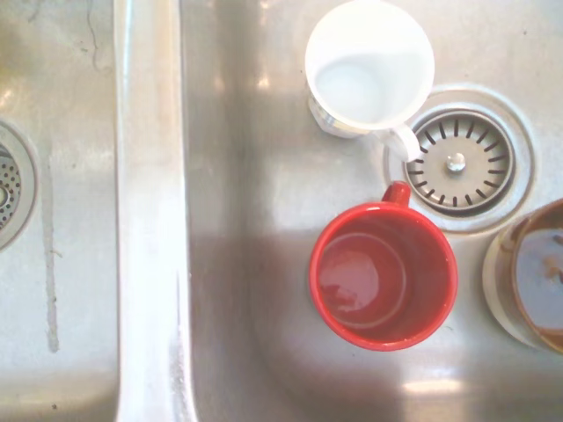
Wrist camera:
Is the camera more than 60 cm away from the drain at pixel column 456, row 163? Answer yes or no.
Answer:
No.
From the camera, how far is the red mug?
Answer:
40.6 cm.
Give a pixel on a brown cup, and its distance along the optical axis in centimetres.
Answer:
column 537, row 276, 39.6 cm
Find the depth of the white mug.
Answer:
39.9 cm.
